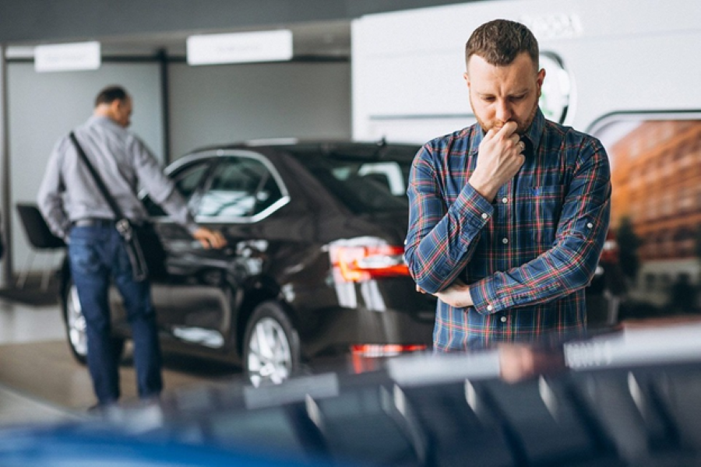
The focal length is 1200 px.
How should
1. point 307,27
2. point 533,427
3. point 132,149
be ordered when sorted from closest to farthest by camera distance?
point 533,427 < point 132,149 < point 307,27

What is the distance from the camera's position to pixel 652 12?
29.4ft

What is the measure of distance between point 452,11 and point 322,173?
167 inches

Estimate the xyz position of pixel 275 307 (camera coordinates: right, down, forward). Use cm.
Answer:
(-41, 40, 655)

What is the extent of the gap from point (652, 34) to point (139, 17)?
20.2ft

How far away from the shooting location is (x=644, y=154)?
1114 cm

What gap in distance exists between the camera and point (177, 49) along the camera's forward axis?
18375 mm

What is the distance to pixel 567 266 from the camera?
9.37 feet

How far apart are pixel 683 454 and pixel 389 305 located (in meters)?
4.48

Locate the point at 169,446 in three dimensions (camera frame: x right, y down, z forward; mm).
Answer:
(-210, 247, 1389)

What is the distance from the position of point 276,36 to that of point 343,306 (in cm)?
656

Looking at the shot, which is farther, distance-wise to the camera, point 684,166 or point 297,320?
point 684,166

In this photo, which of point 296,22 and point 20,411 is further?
point 296,22

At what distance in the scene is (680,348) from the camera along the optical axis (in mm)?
1591

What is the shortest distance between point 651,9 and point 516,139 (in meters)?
6.63

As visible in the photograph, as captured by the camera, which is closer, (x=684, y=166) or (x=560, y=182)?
(x=560, y=182)

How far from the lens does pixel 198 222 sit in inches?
289

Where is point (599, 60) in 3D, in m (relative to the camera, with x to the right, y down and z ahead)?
(1.96, -1.36, 9.44)

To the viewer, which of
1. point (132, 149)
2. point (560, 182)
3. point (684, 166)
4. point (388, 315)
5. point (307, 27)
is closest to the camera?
point (560, 182)

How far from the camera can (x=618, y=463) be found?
136cm

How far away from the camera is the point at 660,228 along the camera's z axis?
11.2 meters

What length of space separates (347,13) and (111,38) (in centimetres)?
349

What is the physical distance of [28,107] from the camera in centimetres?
1723
